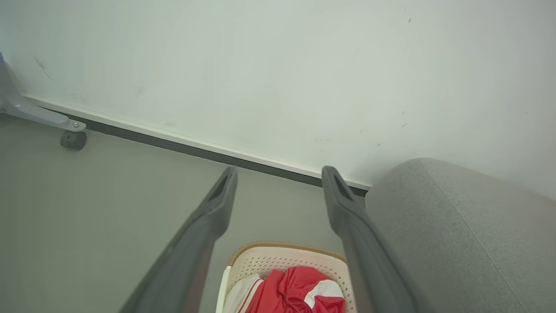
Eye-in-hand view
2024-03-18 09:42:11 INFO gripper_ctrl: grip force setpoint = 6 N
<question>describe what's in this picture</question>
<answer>Two dark gripper fingers point over a grey floor towards a white wall, with a pale perforated basket holding red and white fabric below and a rounded grey upholstered piece on the right.</answer>
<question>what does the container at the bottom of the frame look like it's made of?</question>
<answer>It looks like perforated plastic.</answer>
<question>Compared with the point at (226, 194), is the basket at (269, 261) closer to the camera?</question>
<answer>No.</answer>
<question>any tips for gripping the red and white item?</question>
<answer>Pinch a raised fold and lift slowly, since it looks soft and will sag.</answer>
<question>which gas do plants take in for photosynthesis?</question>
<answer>Carbon dioxide</answer>
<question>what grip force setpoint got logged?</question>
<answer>The logged grip force setpoint was 6 N.</answer>
